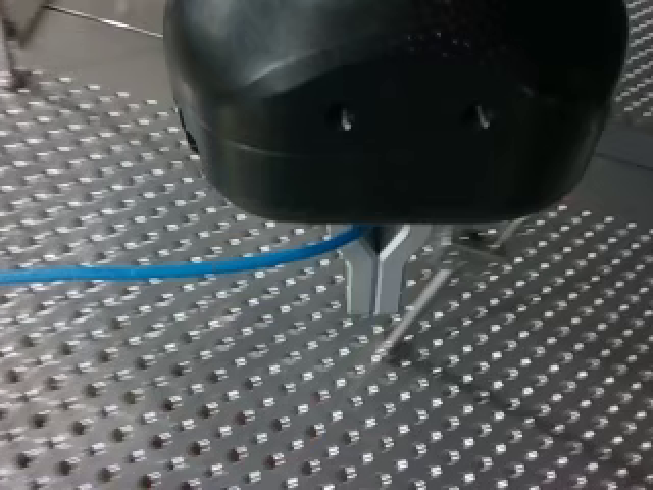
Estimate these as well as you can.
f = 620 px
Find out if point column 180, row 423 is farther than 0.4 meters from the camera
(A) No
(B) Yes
A
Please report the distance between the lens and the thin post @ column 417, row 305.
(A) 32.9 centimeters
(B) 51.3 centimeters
A
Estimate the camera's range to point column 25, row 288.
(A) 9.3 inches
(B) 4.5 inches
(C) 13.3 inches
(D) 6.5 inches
C
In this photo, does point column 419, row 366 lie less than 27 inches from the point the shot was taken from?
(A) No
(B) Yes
B
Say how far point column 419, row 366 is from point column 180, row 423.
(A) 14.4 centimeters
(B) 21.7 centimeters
A
